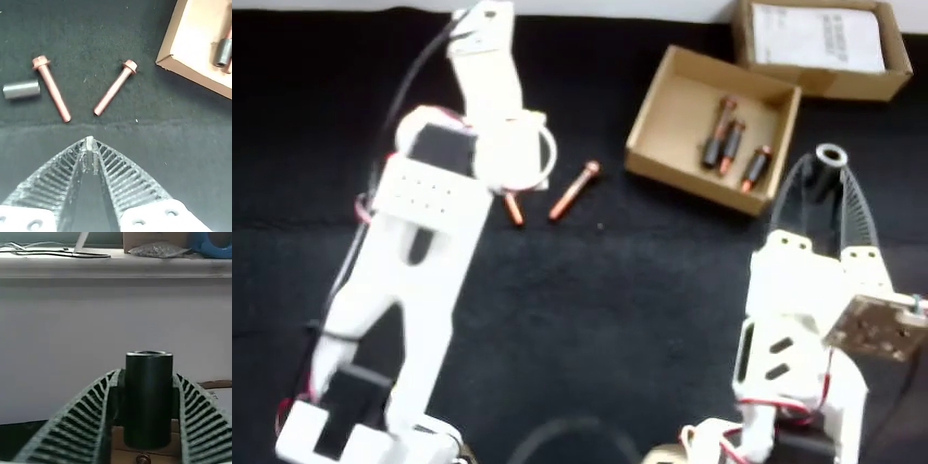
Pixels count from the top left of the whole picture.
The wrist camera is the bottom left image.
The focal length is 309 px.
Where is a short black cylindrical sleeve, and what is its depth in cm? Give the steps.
Location: (148, 401)
Edges: (124, 399), (172, 401)
Size in the image = √((172 − 124)² + (401 − 399)²) = 48 px
Physical size ≈ 2.0 cm
Distance from the camera = focal length × physical size ÷ size in the image = 309 × 2.0 ÷ 48 = 12.9 cm
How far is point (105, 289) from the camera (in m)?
0.477
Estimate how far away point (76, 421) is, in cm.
10.1
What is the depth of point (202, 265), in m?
0.467
